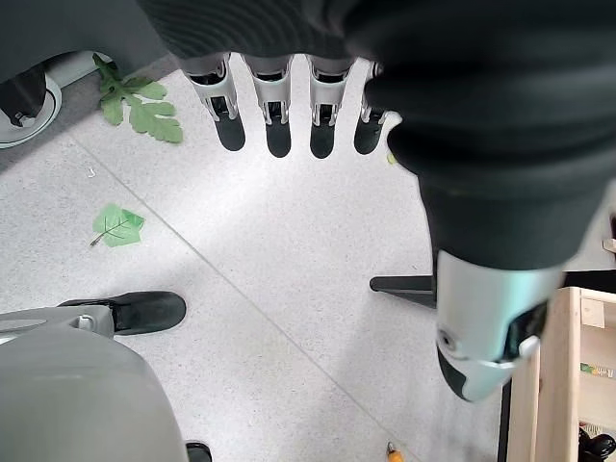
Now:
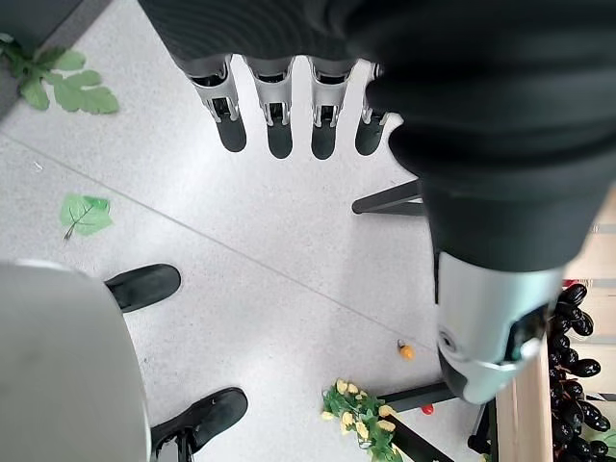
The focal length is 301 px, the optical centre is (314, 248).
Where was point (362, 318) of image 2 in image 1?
[356, 405]
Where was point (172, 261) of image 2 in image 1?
[183, 292]
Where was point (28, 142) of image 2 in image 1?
[90, 149]
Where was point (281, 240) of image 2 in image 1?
[294, 298]
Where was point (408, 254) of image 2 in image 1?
[417, 346]
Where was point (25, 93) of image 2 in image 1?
[104, 107]
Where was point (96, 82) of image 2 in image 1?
[170, 114]
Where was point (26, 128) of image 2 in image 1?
[93, 136]
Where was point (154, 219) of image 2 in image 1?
[179, 247]
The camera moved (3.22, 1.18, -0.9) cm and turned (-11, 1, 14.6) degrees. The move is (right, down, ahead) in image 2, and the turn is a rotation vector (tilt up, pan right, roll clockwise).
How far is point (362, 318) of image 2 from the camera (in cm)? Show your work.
Same point in image 1: (356, 405)
Lens distortion: small
Without the rotation = (356, 405) rotated by (11, -1, -14.6) degrees = (376, 324)
Shift in x = 376 − 362 = 14 px
Pixels from centre = 376 − 314 = 62 px
Depth = (focal length × move right − pixels from centre × move ahead) ÷ shift = (301 × 3.22 − 62 × (-0.9)) ÷ 14 = (969.22 − (-55.8)) ÷ 14 = 1025.02 ÷ 14 = 73.2 cm
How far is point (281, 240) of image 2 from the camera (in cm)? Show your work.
Same point in image 1: (294, 298)
Lens distortion: small
Without the rotation = (294, 298) rotated by (11, -1, -14.6) degrees = (295, 244)
Shift in x = 295 − 281 = 14 px
Pixels from centre = 295 − 314 = -19 px
Depth = (focal length × move right − pixels from centre × move ahead) ÷ shift = (301 × 3.22 − (-19) × (-0.9)) ÷ 14 = (969.22 − 17.1) ÷ 14 = 952.12 ÷ 14 = 68.0 cm
